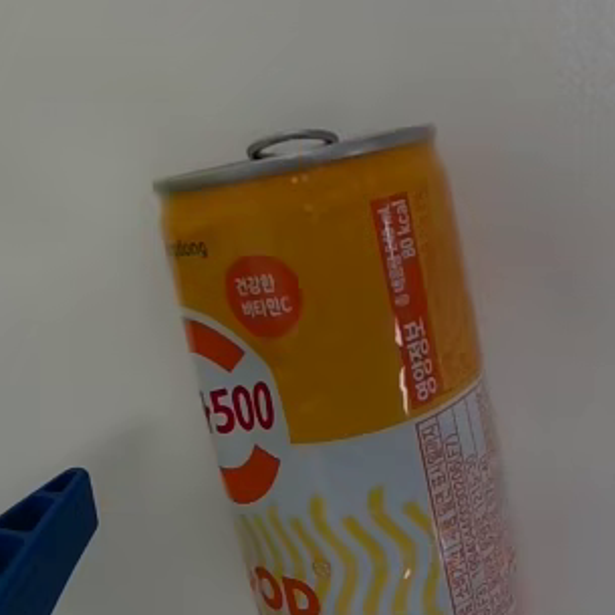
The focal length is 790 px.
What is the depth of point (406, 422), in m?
0.129
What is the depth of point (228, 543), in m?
0.196
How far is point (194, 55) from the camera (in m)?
0.173
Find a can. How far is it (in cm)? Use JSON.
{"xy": [333, 339], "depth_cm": 12.5}
